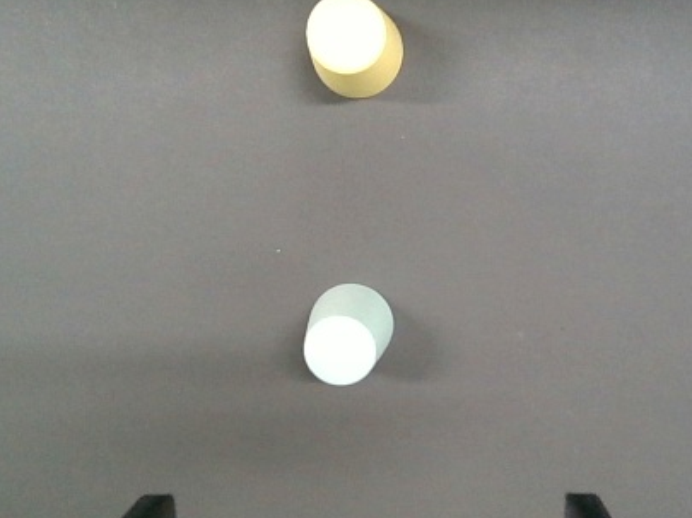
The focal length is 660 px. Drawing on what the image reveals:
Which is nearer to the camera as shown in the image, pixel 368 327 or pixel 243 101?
pixel 368 327

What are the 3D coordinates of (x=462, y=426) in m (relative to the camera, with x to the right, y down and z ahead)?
(0.107, 0.154, 0.597)

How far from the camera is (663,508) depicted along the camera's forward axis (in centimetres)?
58.5

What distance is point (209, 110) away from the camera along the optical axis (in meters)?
0.581

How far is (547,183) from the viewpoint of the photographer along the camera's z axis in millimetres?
556

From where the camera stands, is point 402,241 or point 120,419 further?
point 120,419

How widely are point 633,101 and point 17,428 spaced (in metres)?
0.635

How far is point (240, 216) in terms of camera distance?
1.943 feet

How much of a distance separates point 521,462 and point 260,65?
1.387 ft

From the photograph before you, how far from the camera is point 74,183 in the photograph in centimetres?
60.6

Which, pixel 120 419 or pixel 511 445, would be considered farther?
pixel 120 419

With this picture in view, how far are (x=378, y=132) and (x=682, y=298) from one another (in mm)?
302

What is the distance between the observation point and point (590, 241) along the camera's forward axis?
0.558m

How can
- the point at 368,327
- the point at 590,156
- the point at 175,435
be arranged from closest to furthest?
the point at 368,327 → the point at 590,156 → the point at 175,435

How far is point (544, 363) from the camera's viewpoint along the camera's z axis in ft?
1.899

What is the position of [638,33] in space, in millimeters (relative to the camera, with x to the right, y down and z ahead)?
(240, -185, 529)

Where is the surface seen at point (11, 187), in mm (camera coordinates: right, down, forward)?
(-296, -63, 614)

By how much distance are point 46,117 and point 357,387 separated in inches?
14.23

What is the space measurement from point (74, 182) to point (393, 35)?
30.8 centimetres

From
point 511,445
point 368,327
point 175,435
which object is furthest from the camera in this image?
point 175,435

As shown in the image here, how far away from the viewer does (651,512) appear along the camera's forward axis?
1.927 ft

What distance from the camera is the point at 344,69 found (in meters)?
0.483

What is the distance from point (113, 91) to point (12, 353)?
262mm
